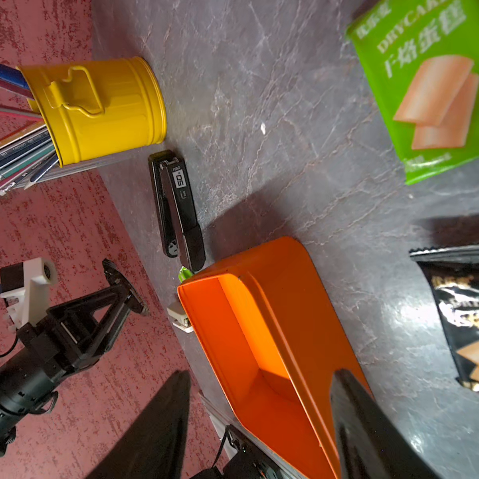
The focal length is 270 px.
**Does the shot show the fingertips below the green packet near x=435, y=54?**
yes

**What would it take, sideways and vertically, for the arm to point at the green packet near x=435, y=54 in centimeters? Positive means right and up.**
[6.5, 9.9]

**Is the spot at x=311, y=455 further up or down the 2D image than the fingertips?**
down

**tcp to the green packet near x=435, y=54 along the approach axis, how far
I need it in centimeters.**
5.4

